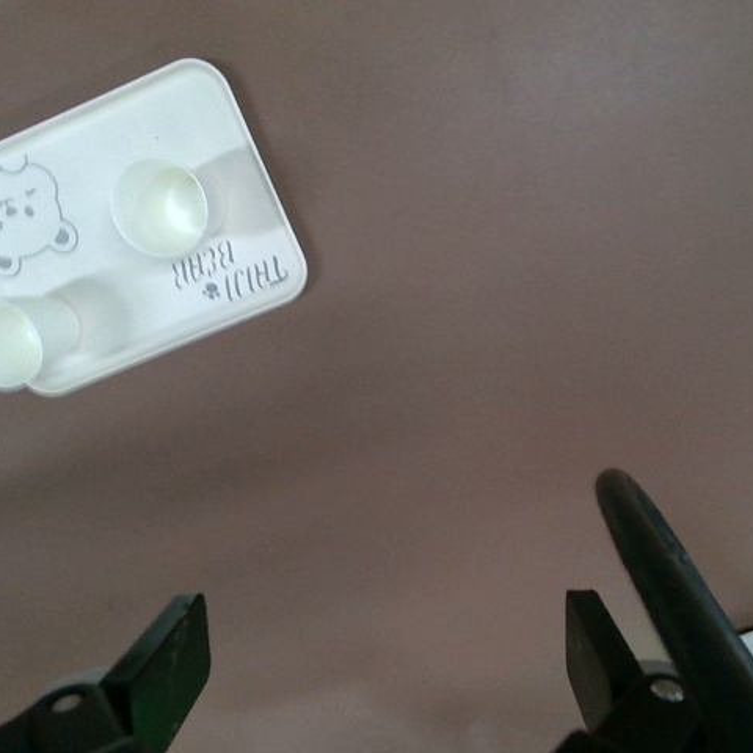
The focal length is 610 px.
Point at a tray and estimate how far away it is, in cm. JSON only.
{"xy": [220, 127], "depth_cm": 52.8}
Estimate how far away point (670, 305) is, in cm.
57.7
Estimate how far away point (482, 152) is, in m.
0.54
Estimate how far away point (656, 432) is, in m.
0.61
